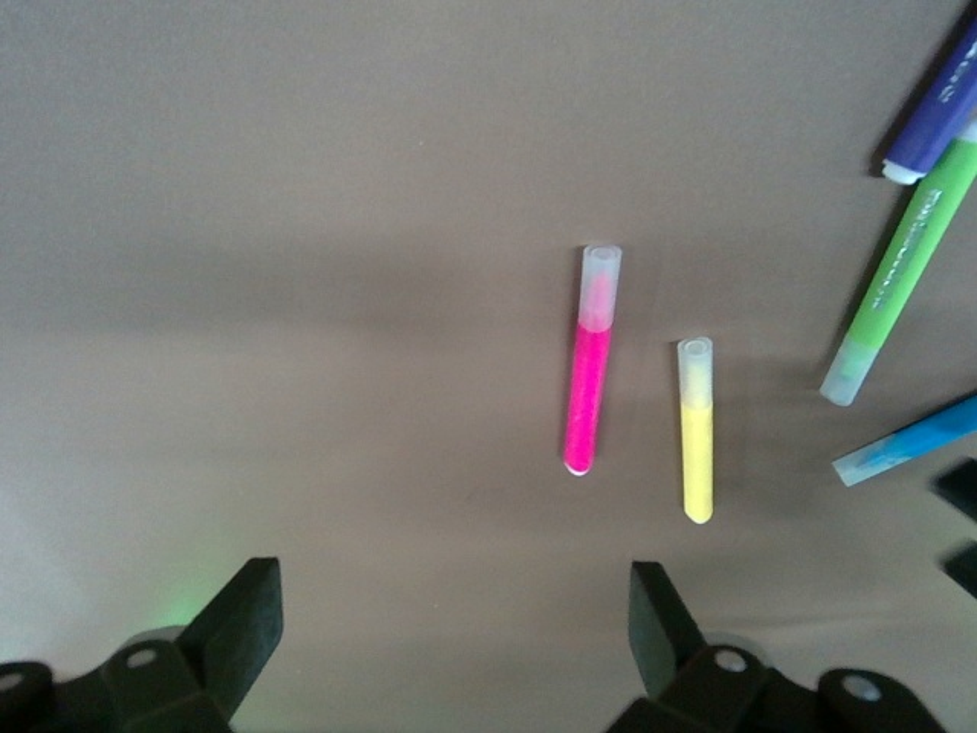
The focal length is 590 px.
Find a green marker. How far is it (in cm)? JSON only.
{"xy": [938, 197], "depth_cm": 22.4}
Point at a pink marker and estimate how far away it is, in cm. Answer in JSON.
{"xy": [602, 258], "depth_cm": 24.4}
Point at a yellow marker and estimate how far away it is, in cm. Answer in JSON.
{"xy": [693, 350], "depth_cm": 27.9}
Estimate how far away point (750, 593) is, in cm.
42.1
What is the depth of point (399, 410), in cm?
30.7
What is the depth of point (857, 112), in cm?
21.4
